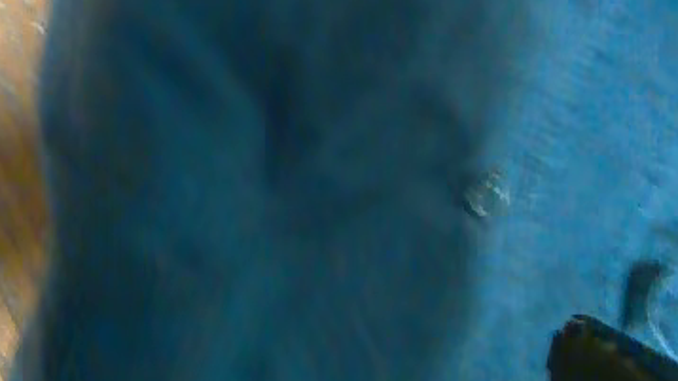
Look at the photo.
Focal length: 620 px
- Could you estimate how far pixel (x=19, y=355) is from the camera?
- 0.140 meters.
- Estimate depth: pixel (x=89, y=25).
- 0.133 meters.
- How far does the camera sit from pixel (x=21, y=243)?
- 0.137 meters.
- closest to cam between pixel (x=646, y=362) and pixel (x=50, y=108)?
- Pixel (x=646, y=362).
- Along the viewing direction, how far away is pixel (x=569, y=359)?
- 0.096 meters.
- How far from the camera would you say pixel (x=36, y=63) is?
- 0.132 meters.
